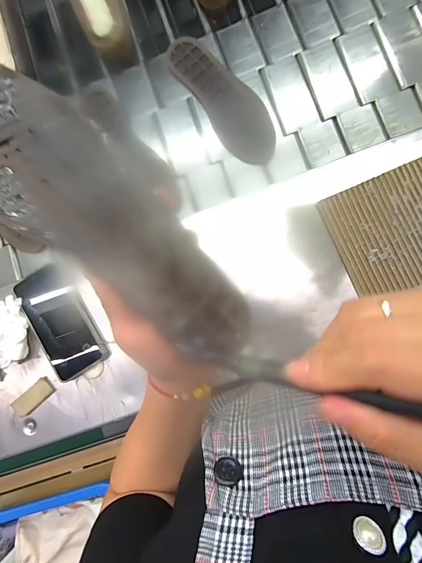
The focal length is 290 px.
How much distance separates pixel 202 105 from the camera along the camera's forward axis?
48.5 centimetres

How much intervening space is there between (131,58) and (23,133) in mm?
464

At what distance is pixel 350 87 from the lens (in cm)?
45.2

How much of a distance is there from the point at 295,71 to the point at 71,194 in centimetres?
47.7

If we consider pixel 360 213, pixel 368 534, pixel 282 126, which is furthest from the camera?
pixel 282 126

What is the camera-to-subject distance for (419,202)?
1.250 feet

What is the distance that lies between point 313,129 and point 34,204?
17.46 inches

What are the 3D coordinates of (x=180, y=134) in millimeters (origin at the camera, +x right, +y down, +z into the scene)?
(-51, -250, 488)

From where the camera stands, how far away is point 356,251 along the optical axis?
0.387 meters

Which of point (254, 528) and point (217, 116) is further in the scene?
point (217, 116)

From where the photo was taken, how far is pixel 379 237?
384mm

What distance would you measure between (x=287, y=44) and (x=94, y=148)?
47.6 centimetres

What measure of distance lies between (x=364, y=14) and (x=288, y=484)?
26.14 inches

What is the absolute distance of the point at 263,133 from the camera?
1.493 ft

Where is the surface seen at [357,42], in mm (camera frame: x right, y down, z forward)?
(239, -389, 462)

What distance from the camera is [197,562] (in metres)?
0.155

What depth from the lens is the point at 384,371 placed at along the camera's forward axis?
11.2 cm

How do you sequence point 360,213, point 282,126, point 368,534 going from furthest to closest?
point 282,126, point 360,213, point 368,534

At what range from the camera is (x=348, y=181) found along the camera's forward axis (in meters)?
0.396

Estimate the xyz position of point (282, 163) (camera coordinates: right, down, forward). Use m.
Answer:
(0.116, -0.190, 0.458)

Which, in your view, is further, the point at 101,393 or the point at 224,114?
the point at 224,114

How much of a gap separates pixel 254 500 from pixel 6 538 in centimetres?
64.1
